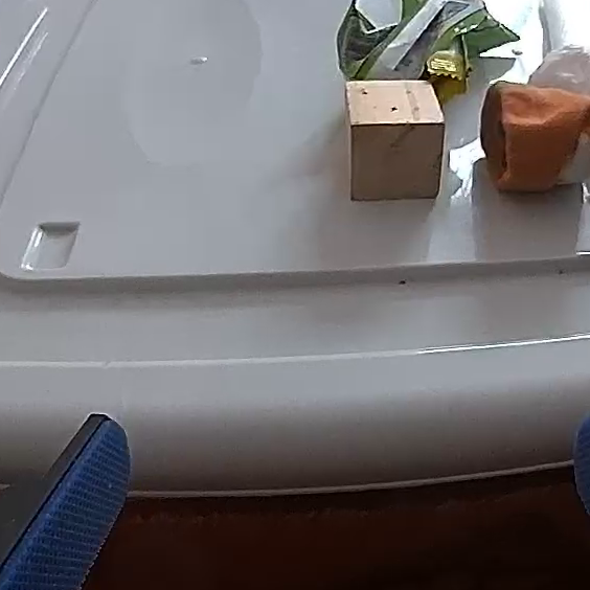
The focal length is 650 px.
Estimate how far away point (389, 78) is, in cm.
26.8
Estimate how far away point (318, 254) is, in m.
0.23
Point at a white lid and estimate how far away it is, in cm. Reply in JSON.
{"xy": [120, 221], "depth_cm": 23.9}
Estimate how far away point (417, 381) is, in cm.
18.9
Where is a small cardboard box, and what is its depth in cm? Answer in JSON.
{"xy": [393, 116], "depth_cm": 23.2}
